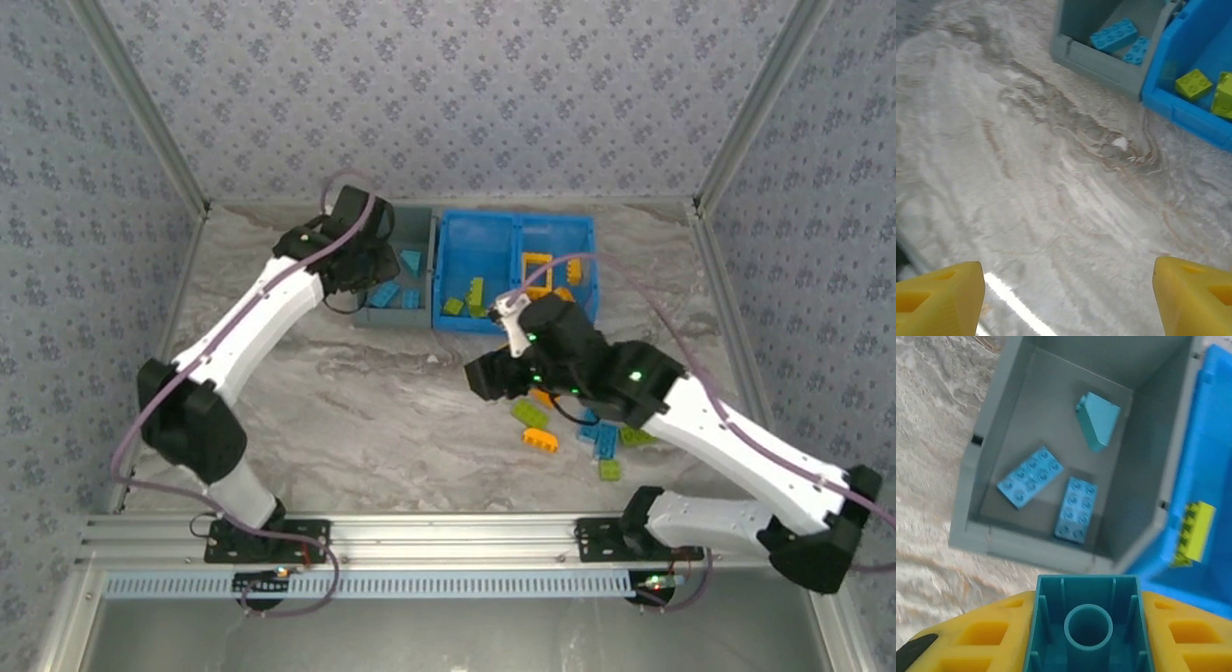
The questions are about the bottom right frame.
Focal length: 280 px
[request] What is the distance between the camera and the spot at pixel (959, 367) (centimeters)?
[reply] ~29.8 cm
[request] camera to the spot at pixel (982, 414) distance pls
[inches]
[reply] ~7.2 in
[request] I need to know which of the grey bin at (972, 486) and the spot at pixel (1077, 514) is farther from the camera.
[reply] the spot at pixel (1077, 514)
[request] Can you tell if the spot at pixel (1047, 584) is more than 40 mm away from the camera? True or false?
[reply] true
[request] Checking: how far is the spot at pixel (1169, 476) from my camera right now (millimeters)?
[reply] ~210 mm
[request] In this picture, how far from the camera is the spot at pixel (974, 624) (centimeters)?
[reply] ~7.1 cm
